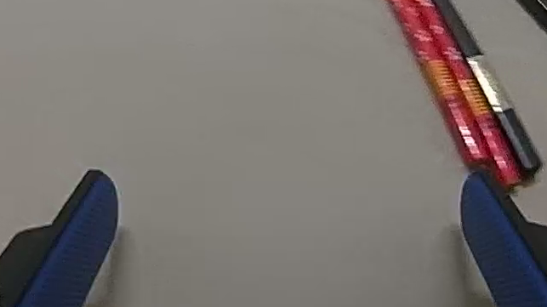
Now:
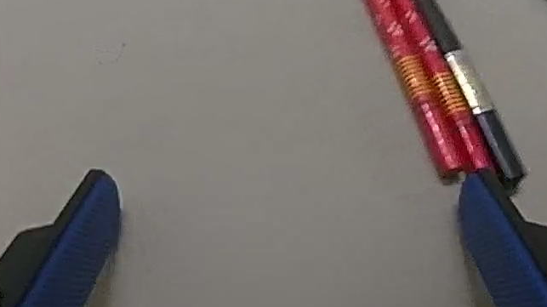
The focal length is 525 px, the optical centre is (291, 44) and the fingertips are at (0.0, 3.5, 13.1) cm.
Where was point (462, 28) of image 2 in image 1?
[480, 37]
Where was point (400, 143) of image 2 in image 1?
[415, 144]
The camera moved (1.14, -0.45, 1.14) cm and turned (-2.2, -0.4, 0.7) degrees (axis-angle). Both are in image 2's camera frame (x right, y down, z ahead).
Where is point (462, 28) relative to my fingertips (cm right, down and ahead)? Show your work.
Match in image 1: (480, 37)
Lens distortion: too large to triangulate
Depth by eye ≈ 14.2 cm
Right of the camera ≈ 4.8 cm
Down from the camera ≈ -0.5 cm
From the fingertips = (right, down, depth) − fingertips = (4.8, -0.5, 14.2) − (0.0, 3.5, 13.1) = (4.8, -4.0, 1.1) cm
Is that point where the fingertips would close? no
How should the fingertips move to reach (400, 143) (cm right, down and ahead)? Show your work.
Match in image 1: (415, 144)
Lens distortion: too large to triangulate
Depth by eye ≈ 12.1 cm
Right of the camera = (x − centre x) × depth / focal length = (400 − 291) × 12.1 / 525 = 2.5 cm
Down from the camera = (y − centre y) × depth / focal length = (143 − 44) × 12.1 / 525 = 2.3 cm
From the fingertips = (right, down, depth) − fingertips = (2.5, 2.3, 12.1) − (0.0, 3.5, 13.1) = (2.5, -1.2, -1.0) cm
Is that point where the fingertips would close? maybe
